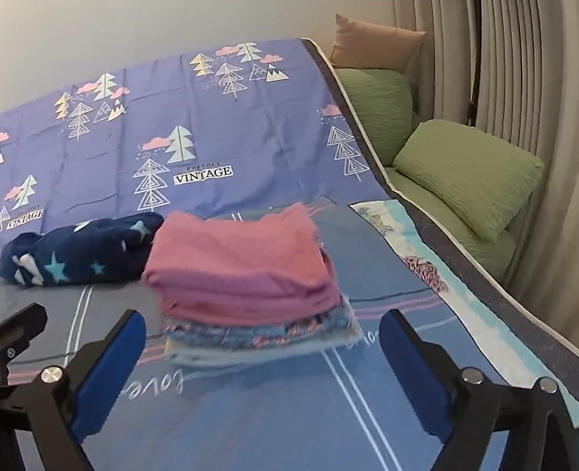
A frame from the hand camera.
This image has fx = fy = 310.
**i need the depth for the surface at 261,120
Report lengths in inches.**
37 in

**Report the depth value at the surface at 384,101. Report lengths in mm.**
1087 mm

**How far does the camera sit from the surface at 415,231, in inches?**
25 in

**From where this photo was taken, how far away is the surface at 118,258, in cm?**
41 cm

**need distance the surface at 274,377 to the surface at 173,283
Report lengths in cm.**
14 cm

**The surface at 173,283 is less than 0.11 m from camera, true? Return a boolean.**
false

